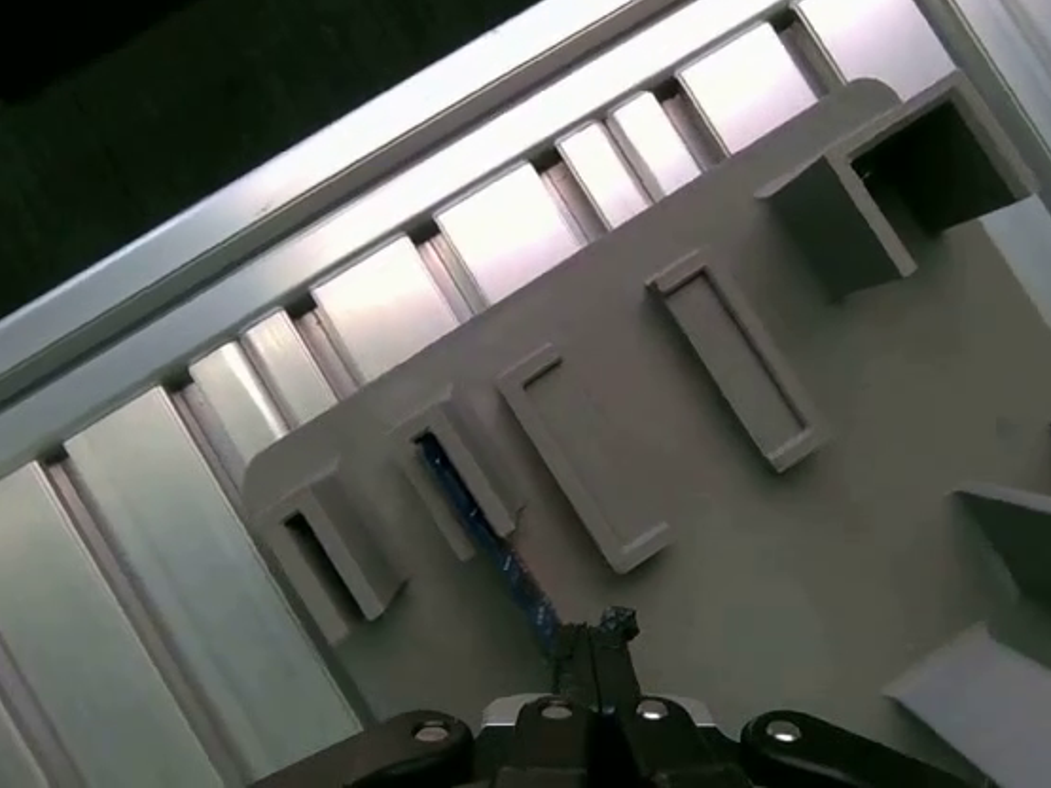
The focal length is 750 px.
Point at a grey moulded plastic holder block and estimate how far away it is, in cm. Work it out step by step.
Position in the image: (324, 540)
Edges: (296, 489), (378, 616)
Apparent size = √((378 - 296)² + (616 - 489)²) = 151 px
Actual size ≈ 3.5 cm
Depth = focal length · actual size / apparent size = 750 · 3.5 / 151 = 17.4 cm
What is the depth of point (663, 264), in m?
0.202
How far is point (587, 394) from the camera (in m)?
0.200
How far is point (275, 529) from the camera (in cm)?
17.5
